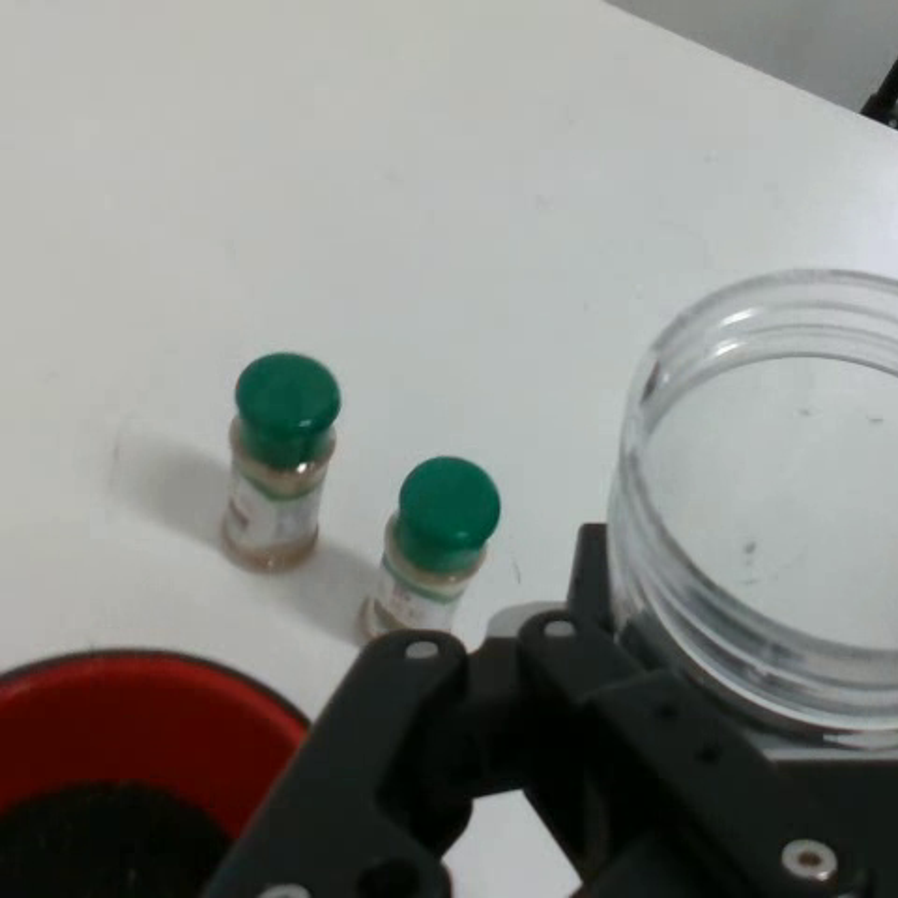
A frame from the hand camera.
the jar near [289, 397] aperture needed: 0.034 m
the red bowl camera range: 0.385 m
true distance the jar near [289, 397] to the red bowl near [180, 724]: 0.117 m
